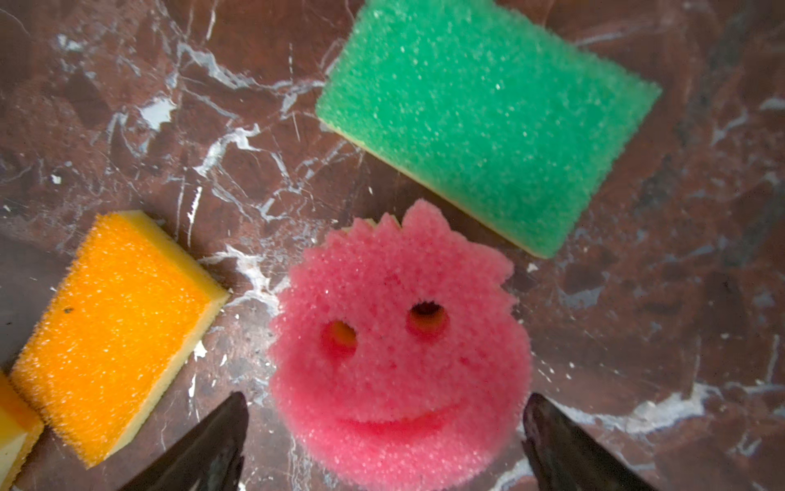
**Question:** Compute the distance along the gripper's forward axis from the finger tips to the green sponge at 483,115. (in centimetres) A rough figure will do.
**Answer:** ~6 centimetres

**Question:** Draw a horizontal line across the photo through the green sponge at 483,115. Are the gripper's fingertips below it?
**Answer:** Yes

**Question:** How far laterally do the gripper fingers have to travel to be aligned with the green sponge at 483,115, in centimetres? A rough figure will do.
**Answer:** Right: 4 centimetres

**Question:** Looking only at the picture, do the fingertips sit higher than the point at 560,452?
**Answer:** Yes

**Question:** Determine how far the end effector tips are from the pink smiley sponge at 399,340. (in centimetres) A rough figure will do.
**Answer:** ~2 centimetres

